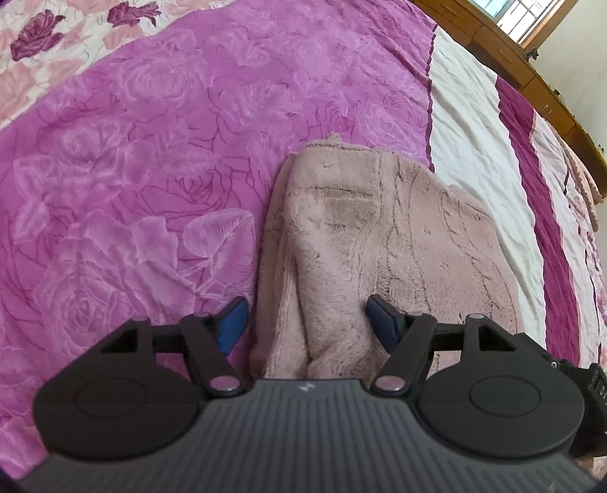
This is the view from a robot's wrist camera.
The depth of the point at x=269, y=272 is 16 centimeters.
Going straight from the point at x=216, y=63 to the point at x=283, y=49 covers 11 centimeters.
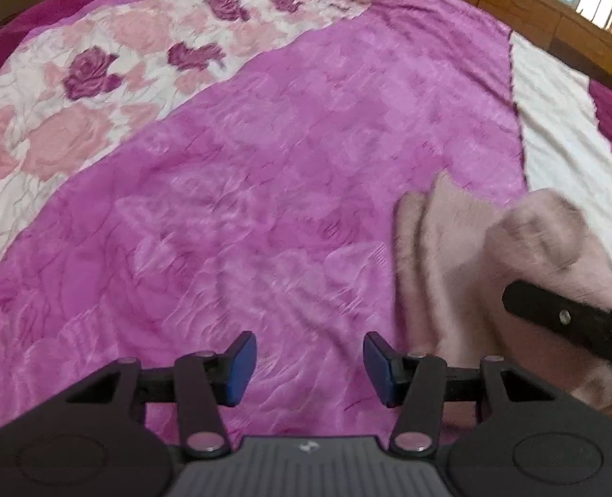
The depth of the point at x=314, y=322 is 21 centimeters.
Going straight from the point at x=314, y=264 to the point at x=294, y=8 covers 72 centimeters.
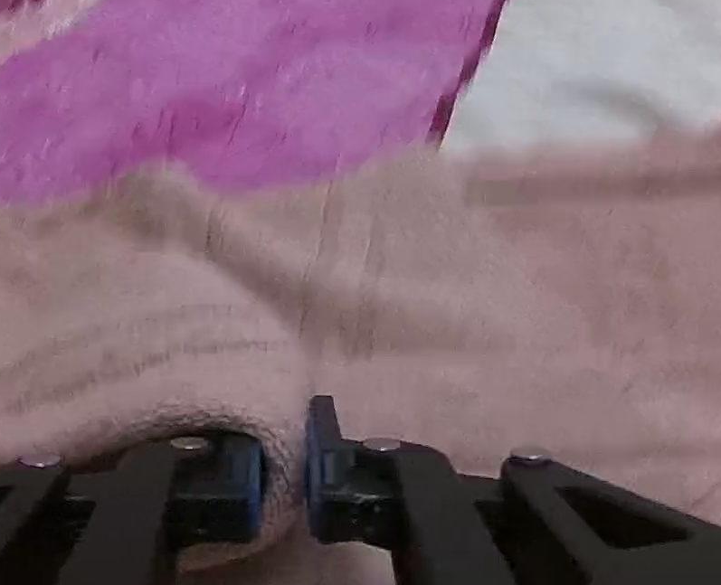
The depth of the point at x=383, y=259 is 26 centimeters.
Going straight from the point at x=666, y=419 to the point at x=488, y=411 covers 5 centimeters.
